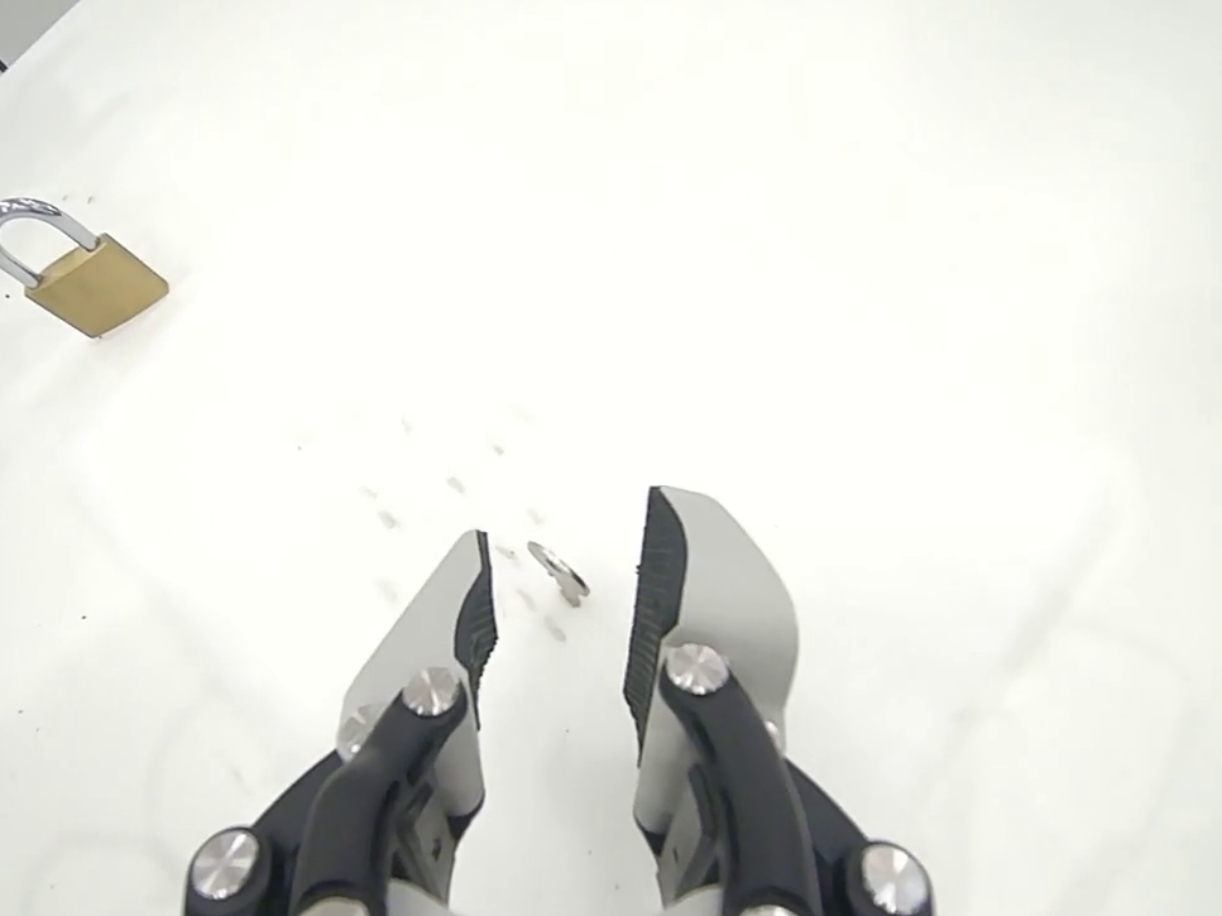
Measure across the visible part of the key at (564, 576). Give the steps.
Actual span ≈ 2.0 cm
Endpoints: (539, 543), (583, 600)
Span in pixels = √((583 - 539)² + (600 - 543)²) = 72 px
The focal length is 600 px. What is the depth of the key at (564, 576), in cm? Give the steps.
Distance from the camera = focal length × actual span / span in pixels = 600 × 2.0 / 72 = 16.7 cm
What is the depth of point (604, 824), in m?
0.15
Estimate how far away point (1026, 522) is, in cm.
14.1
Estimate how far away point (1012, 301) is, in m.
0.16
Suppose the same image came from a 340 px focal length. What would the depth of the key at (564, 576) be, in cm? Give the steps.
Distance from the camera = focal length × actual span / span in pixels = 340 × 2.0 / 72 = 9.4 cm
